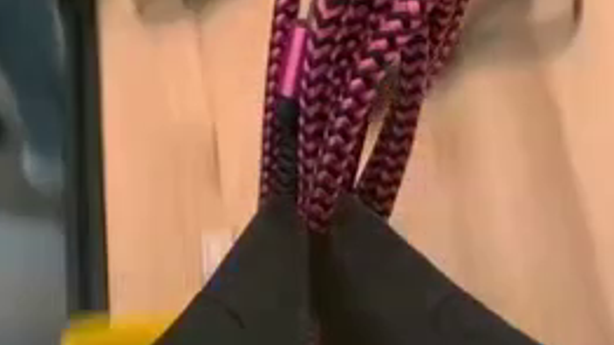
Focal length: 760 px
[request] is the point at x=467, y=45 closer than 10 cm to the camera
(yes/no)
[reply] no
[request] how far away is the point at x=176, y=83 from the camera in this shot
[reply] 35.8 cm
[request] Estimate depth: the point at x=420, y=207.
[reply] 31.7 cm
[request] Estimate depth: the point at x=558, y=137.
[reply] 31.2 cm
